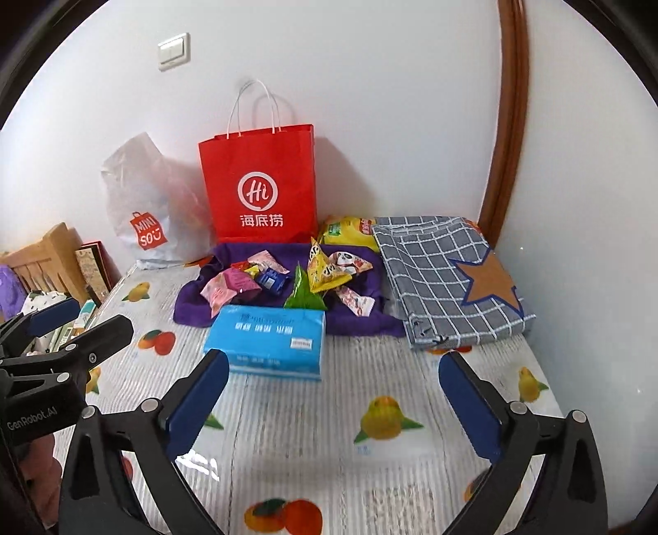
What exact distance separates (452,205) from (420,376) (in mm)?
477

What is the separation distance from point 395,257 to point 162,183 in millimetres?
486

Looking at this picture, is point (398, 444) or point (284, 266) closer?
point (398, 444)

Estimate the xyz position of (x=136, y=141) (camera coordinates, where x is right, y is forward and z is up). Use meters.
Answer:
(-0.388, 0.327, 0.272)

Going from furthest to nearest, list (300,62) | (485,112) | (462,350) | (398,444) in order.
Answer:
(485,112)
(300,62)
(462,350)
(398,444)

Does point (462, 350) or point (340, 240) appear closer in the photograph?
point (462, 350)

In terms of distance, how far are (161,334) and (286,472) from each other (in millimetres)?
312

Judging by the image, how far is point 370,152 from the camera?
0.523 meters

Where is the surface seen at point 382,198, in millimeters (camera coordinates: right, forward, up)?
(119, 594, 199)

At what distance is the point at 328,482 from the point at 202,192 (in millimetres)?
651

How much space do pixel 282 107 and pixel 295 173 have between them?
181 mm

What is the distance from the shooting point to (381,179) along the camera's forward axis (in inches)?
22.18

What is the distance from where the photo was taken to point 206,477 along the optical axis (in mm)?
196

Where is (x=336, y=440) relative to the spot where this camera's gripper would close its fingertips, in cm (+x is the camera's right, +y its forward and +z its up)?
(0.2, 12.1, -14.7)

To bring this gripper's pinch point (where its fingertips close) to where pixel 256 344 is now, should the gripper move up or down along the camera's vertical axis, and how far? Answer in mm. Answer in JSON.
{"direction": "down", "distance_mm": 42}

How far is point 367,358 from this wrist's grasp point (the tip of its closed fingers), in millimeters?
235

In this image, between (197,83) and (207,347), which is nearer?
(207,347)

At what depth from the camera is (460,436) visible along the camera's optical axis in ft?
0.789

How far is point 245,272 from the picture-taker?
0.433 metres

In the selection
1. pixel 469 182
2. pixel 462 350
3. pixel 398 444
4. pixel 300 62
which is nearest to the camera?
pixel 398 444

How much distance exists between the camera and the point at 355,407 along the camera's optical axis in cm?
28.7

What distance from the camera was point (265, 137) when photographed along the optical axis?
15.41 inches

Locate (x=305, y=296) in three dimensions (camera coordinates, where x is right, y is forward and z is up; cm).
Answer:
(-4.4, 39.4, -2.5)

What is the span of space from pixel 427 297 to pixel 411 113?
40.5 centimetres

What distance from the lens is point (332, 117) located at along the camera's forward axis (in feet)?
1.540

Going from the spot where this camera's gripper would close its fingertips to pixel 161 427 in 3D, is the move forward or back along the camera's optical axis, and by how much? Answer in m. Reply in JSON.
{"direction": "back", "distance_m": 0.073}

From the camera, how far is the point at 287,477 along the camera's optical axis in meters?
0.210
